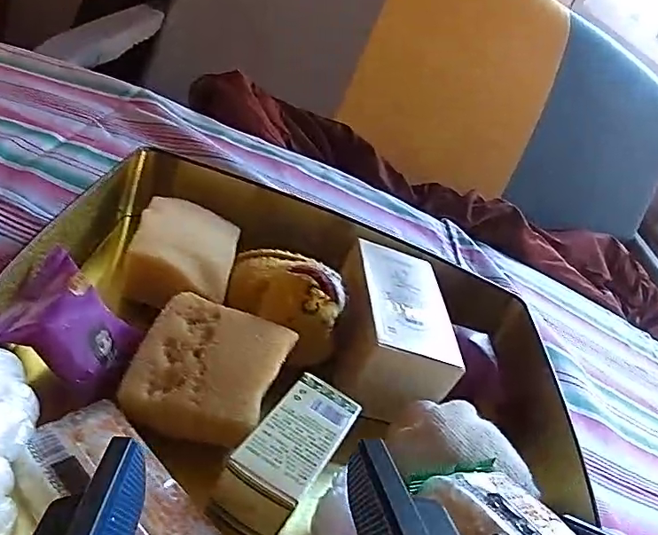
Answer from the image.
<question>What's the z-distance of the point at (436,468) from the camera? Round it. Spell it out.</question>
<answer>twenty-two centimetres</answer>
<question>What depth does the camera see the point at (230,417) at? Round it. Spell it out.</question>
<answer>twenty centimetres</answer>
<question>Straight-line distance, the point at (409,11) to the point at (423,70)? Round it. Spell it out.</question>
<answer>twelve centimetres</answer>
